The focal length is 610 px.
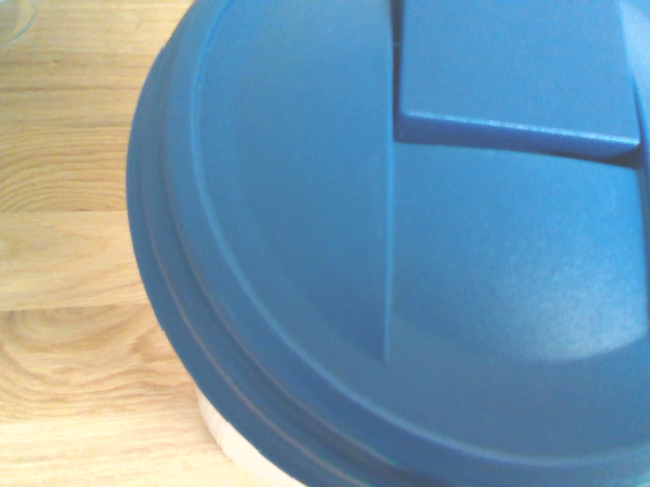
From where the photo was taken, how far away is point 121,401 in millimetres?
271

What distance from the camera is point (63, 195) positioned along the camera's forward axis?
29.9 cm

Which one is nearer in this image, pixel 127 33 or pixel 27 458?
pixel 27 458

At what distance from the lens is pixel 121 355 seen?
278 millimetres

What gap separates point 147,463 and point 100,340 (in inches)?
2.27

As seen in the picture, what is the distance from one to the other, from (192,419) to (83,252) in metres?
0.093

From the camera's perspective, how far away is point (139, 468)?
10.35 inches

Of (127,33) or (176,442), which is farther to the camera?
(127,33)

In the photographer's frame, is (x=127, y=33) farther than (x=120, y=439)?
Yes

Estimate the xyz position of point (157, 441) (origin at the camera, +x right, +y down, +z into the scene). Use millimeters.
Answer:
(-73, 88, 268)

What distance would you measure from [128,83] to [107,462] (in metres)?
0.190

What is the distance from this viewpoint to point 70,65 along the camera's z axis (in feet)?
1.070

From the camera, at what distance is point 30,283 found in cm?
28.0

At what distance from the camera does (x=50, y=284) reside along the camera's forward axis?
28.2cm

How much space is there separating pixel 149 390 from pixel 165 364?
0.013 meters

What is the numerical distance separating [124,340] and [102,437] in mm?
42

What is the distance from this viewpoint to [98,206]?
0.987ft

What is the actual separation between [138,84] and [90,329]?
0.134m

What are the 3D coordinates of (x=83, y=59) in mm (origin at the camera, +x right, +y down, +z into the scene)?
(-128, -95, 329)

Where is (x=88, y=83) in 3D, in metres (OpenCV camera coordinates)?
(-0.124, -0.081, 0.324)

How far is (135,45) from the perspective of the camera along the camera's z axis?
340 mm
